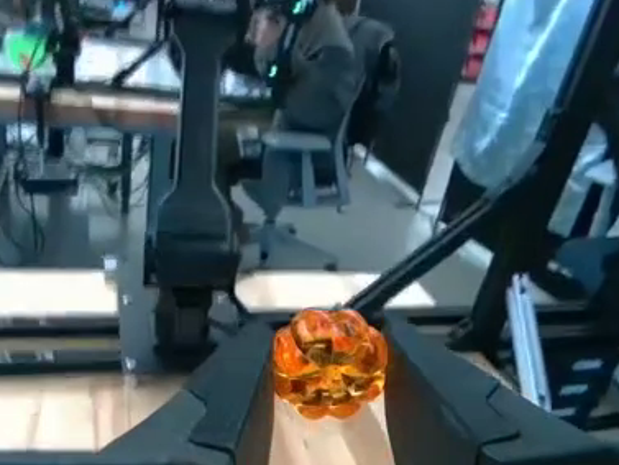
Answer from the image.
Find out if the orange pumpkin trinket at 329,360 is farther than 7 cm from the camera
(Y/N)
Y
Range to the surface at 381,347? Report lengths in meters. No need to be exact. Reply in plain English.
The surface at 381,347 lies at roughly 0.10 m from the camera.
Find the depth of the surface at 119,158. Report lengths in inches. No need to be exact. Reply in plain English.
The z-distance from the camera to the surface at 119,158 is 103 in.
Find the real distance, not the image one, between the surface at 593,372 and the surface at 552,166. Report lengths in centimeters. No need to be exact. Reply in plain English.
A straight line from the surface at 593,372 to the surface at 552,166 would be 34 cm long.
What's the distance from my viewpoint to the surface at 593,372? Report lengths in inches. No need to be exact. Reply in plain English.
Measured from the camera, the surface at 593,372 is 29 in away.
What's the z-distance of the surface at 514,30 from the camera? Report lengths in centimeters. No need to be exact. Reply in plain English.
The z-distance from the camera to the surface at 514,30 is 270 cm.
